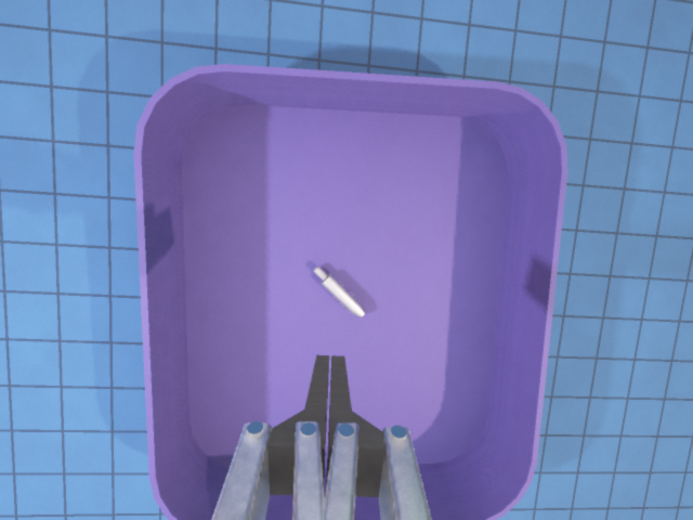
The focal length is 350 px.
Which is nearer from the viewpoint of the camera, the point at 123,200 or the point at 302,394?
the point at 123,200

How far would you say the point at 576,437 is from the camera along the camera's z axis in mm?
306

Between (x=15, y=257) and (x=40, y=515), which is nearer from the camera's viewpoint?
(x=15, y=257)

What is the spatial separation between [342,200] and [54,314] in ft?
0.728

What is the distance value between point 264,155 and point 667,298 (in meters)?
0.346

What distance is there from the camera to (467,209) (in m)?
0.268

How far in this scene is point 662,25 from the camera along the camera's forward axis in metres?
0.266

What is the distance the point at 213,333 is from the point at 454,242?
19.3cm

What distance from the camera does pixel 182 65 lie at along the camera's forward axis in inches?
9.46

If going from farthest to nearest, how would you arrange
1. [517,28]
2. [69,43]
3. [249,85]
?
[517,28]
[69,43]
[249,85]

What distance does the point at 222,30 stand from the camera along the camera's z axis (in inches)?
9.44

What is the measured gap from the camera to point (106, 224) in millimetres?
249

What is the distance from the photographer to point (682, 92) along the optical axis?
0.901 feet

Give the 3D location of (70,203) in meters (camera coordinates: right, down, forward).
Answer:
(-0.190, -0.039, 0.245)

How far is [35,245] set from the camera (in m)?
0.247

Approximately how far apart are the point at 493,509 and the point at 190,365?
0.773 feet

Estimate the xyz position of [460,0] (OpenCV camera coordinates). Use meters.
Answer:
(0.081, -0.183, 0.251)
